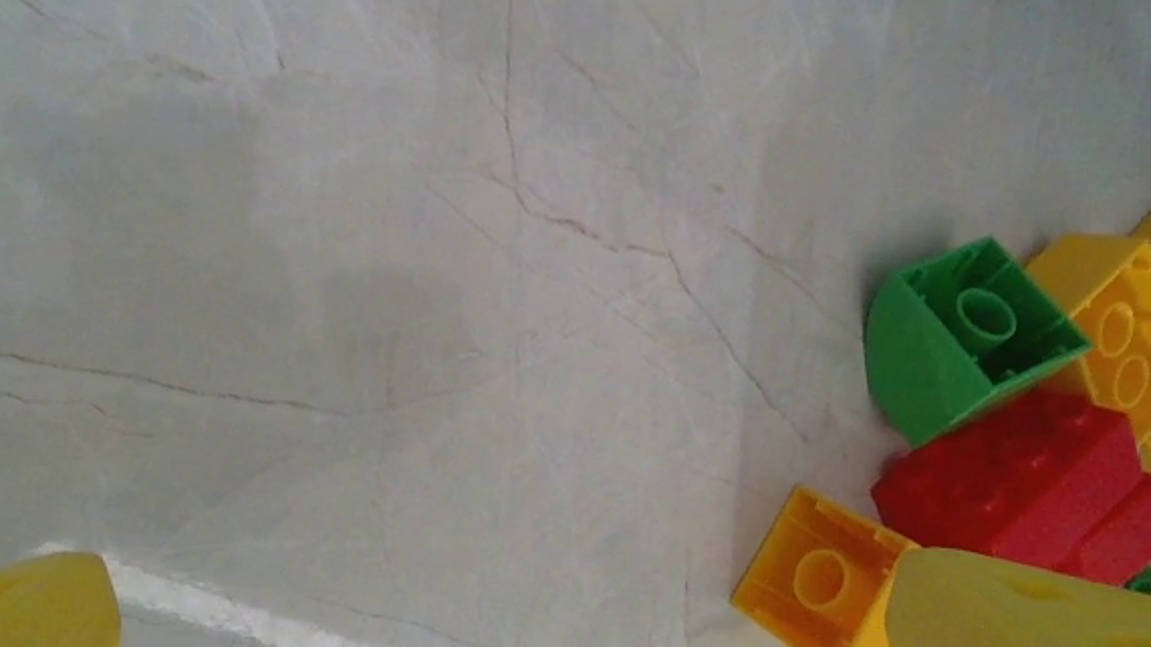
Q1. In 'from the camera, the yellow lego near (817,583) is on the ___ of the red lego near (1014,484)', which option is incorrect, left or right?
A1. right

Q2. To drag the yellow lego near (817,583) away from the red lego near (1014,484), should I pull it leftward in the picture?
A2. yes

